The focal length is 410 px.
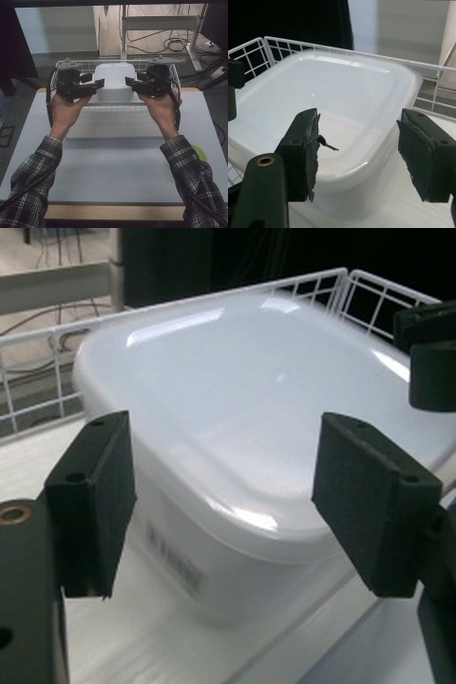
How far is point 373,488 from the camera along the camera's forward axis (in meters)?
0.09

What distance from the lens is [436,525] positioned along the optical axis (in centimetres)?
8.2

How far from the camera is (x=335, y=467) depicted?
10.4cm

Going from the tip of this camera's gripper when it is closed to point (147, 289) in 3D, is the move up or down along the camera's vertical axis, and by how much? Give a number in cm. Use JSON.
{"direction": "up", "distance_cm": 68.3}

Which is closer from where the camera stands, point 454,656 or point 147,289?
point 454,656

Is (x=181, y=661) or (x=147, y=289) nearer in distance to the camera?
(x=181, y=661)

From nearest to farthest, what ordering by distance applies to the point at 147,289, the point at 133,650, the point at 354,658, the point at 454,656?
the point at 454,656
the point at 133,650
the point at 354,658
the point at 147,289

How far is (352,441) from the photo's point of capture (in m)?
0.10

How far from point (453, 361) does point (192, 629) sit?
0.424 ft

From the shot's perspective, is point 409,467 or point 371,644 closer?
point 409,467

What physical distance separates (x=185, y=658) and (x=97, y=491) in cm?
8.3

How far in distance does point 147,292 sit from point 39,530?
176.6cm

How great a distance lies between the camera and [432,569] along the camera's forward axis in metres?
0.08

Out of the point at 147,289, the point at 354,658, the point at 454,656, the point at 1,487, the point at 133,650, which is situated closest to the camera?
the point at 454,656

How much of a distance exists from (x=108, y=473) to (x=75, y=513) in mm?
14

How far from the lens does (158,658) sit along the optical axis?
134 mm

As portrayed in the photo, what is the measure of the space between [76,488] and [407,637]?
387 millimetres

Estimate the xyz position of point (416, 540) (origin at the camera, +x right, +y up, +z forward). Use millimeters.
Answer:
(37, -17, 83)

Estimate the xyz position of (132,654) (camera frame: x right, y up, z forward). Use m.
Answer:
(-0.032, -0.066, 0.134)

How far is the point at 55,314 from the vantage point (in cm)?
204.8

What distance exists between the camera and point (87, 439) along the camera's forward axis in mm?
97

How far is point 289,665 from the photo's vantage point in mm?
326

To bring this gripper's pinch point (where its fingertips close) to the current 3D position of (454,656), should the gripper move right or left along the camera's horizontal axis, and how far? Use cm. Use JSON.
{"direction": "right", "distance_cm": 3.5}

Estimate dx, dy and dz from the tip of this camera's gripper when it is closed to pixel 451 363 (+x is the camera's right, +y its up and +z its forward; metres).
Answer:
(0.075, 0.034, 0.035)

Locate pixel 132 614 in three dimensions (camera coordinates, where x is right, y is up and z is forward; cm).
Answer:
(-3.4, -5.7, 14.5)

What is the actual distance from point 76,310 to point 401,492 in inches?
88.77

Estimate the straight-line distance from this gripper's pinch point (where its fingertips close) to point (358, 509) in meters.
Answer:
0.03
